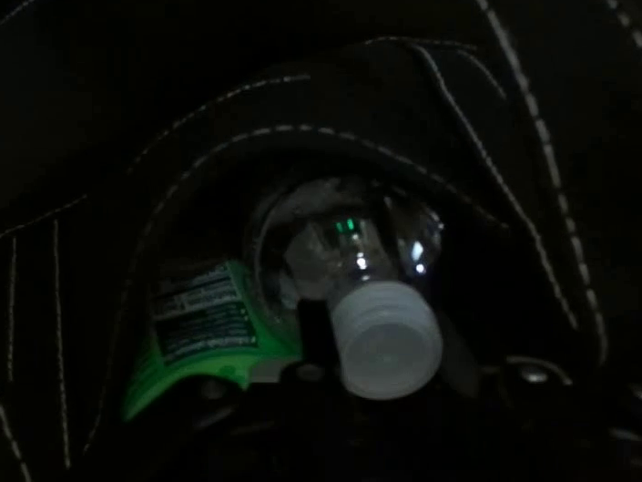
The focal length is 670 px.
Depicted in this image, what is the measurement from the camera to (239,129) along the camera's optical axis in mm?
193

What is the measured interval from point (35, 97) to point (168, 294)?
0.723ft

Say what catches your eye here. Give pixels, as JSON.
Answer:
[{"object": "clear bottle", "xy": [352, 260]}, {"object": "green bottle", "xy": [208, 346]}]

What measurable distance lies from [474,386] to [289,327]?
0.208 ft

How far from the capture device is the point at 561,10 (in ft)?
0.511

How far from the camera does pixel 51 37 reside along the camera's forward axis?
34.9cm

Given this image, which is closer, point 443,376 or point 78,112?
point 443,376

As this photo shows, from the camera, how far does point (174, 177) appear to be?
18.5cm

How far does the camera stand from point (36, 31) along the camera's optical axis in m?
0.346

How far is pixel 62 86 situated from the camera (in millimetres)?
359

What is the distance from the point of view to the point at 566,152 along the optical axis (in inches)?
6.25

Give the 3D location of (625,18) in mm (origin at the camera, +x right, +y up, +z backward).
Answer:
(66, 48, -155)

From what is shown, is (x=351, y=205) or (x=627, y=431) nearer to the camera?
(x=627, y=431)

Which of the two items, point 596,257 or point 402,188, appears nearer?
point 596,257

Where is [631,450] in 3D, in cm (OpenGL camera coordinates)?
(5.4, -3.7, -12.0)

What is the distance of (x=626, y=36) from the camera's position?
0.510ft

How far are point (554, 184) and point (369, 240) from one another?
52 millimetres
